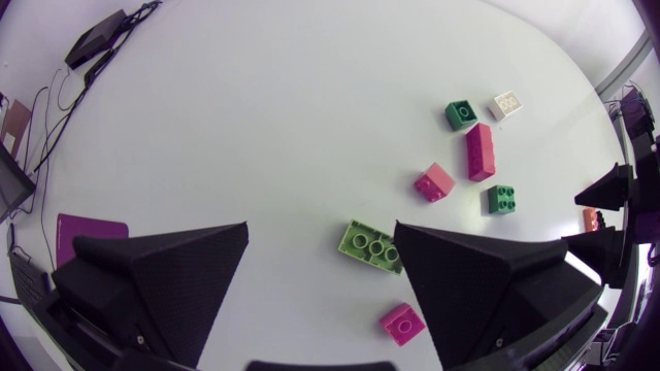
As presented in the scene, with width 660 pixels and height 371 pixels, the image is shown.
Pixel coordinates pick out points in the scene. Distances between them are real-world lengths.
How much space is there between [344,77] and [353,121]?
0.219 ft

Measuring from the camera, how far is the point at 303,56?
0.987 feet

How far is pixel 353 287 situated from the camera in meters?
0.20

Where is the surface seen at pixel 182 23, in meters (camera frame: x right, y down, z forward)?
(-0.283, -0.299, 0.355)

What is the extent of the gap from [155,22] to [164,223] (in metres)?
0.48

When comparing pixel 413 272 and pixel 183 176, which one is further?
pixel 183 176

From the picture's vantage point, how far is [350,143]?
0.831 ft

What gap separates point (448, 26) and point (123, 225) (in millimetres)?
624

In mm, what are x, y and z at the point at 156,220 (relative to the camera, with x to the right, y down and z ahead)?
(-192, 62, 224)

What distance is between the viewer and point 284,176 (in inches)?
9.49

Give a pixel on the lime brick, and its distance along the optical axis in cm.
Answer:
[372,247], 20.1 cm

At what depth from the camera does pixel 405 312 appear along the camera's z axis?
0.574 ft

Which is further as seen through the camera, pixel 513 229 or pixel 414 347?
pixel 513 229

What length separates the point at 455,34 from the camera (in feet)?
1.09

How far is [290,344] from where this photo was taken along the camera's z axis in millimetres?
181

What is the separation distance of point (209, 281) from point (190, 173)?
8.10 inches

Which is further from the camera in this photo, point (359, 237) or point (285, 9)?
point (285, 9)

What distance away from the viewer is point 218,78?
29.1cm
